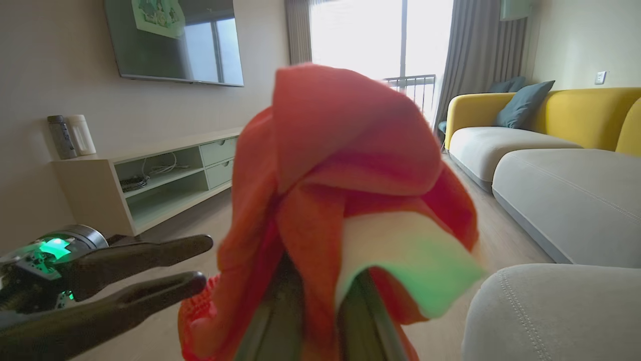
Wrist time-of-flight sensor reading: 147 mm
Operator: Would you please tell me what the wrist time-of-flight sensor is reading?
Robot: The wrist time-of-flight sensor reads 147 mm.
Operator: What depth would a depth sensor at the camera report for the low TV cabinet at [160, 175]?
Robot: 1.40 m.
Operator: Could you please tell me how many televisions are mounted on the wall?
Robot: There is one television on the wall.
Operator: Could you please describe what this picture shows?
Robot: A robot gripper is holding up a bundle of orange-red fabric in a living room with a yellow and grey sofa, a wall-mounted television, a low cabinet and a bright window.
